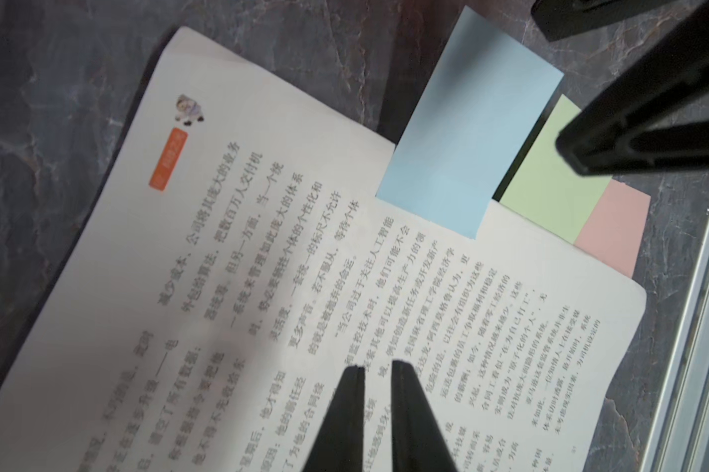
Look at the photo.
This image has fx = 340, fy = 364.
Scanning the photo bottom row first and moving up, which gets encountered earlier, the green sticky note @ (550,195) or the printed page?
the printed page
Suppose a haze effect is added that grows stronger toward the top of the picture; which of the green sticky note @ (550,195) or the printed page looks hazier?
the green sticky note
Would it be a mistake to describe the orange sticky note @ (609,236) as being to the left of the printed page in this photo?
yes
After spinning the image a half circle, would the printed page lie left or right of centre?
right
